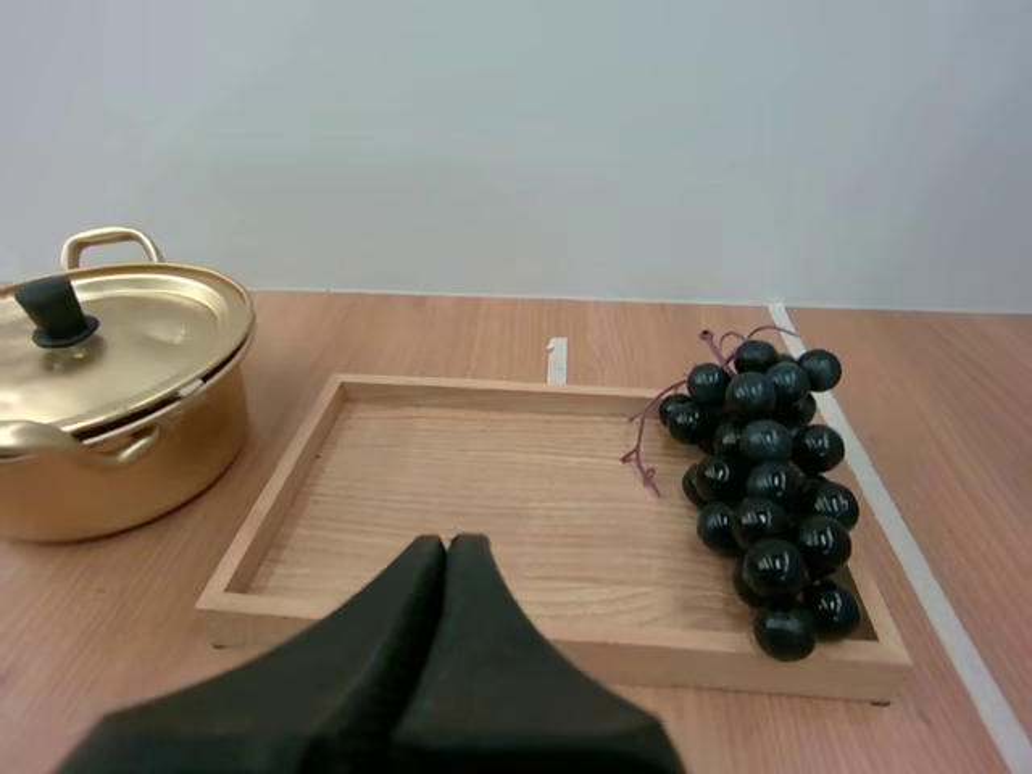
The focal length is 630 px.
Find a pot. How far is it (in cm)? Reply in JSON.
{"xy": [123, 402], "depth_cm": 25.7}
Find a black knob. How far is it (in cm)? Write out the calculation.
Position in the image: (49, 299)
Edges: (43, 278), (71, 345)
Apparent size = sqrt((71 - 43)**2 + (345 - 278)**2) = 73 px
True size ~ 3.2 cm
Distance = focal length * true size / apparent size = 630 * 3.2 / 73 = 27.6 cm
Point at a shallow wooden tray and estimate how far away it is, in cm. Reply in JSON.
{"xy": [392, 460], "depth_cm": 32.6}
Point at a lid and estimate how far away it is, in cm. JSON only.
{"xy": [155, 326], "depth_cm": 31.4}
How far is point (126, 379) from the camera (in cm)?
27.6
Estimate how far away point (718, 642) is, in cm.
22.4
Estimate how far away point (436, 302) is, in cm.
48.6
